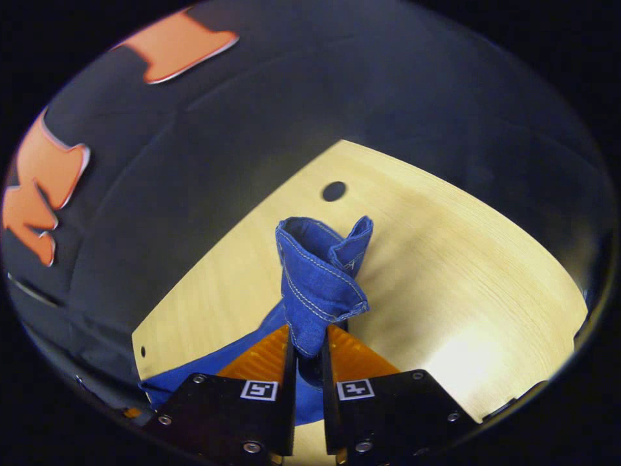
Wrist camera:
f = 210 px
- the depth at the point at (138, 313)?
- roughly 470 mm
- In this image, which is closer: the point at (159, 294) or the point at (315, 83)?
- the point at (315, 83)
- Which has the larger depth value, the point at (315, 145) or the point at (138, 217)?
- the point at (315, 145)
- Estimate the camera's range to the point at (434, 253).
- roughly 252 mm
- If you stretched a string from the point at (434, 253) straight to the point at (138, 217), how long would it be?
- roughly 524 mm
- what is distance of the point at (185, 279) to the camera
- roughly 480 mm
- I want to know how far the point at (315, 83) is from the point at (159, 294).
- roughly 730 mm
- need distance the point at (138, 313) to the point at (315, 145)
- roughly 796 mm
